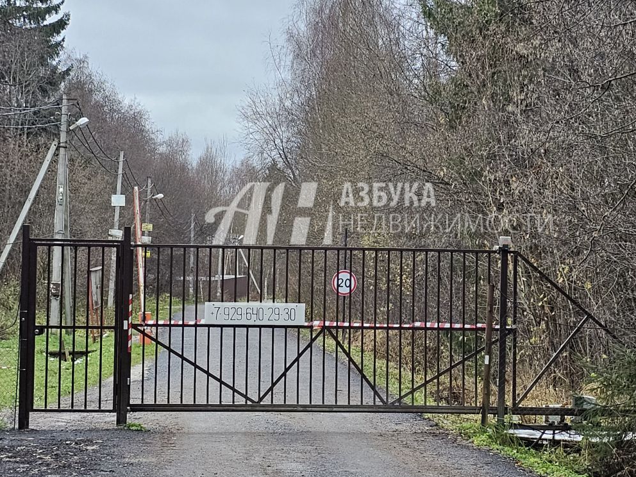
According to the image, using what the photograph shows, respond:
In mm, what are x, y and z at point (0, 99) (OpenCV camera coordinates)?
(-9838, -4318, 33718)

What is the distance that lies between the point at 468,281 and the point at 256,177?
38689 mm

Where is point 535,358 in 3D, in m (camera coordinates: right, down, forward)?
(3.44, 1.89, 16.81)

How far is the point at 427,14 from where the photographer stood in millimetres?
20524

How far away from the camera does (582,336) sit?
15.0m

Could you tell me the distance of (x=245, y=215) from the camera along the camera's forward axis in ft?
165

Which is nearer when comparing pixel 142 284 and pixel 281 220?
pixel 142 284

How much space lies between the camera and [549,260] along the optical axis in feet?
52.5

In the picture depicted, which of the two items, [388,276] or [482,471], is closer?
[482,471]

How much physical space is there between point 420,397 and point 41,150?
30939 millimetres

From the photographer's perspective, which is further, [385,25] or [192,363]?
[385,25]

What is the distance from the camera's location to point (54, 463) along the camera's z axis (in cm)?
1029

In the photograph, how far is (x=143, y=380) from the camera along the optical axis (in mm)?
14333

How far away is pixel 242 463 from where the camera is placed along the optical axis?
34.4ft

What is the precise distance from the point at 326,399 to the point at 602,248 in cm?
637

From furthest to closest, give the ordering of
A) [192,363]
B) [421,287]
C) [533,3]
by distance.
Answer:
[421,287], [533,3], [192,363]

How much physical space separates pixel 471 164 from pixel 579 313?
13.0 ft

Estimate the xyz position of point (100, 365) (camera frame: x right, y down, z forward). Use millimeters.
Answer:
(-2626, 1538, 13155)

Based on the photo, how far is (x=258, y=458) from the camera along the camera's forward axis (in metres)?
10.8

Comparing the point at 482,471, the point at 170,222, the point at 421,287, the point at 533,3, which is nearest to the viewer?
the point at 482,471

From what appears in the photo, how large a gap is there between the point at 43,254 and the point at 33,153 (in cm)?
795

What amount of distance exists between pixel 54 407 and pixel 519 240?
732 centimetres

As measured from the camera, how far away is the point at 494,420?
13317 millimetres
